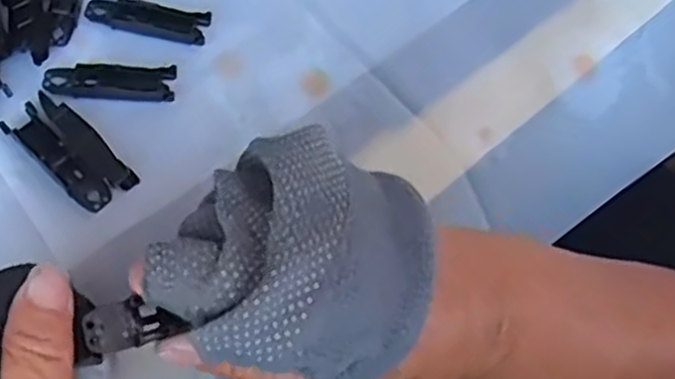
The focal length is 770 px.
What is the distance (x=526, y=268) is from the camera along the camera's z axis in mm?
295

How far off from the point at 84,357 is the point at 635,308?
0.20 metres

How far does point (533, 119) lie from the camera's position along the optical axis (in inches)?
15.70

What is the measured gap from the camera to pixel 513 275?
292mm

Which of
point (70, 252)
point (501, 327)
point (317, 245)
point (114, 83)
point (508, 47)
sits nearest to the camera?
point (317, 245)

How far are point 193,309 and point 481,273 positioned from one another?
0.350 feet

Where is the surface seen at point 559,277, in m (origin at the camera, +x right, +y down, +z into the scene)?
(0.078, 0.031, 0.301)

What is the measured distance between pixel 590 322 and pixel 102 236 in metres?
0.20

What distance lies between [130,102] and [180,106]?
24 millimetres

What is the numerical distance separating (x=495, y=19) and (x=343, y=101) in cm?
9.6

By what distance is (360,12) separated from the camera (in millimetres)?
406

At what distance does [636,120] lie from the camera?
420 mm

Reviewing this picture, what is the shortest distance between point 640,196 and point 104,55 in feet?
0.92

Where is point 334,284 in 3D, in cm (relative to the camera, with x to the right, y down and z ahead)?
(-0.2, 2.8, 23.7)

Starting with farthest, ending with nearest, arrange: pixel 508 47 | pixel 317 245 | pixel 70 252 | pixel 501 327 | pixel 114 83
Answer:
pixel 508 47
pixel 114 83
pixel 70 252
pixel 501 327
pixel 317 245

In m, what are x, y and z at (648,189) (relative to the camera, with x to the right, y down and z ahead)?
(0.153, -0.002, 0.418)

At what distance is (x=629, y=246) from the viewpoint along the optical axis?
414 mm

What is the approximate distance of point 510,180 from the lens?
1.281 ft

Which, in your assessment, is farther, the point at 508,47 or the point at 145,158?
the point at 508,47

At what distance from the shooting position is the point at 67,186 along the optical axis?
33.9cm

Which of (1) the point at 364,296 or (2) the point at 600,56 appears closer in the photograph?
(1) the point at 364,296

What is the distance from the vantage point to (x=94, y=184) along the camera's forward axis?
0.34 meters

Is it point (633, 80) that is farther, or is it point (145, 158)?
point (633, 80)
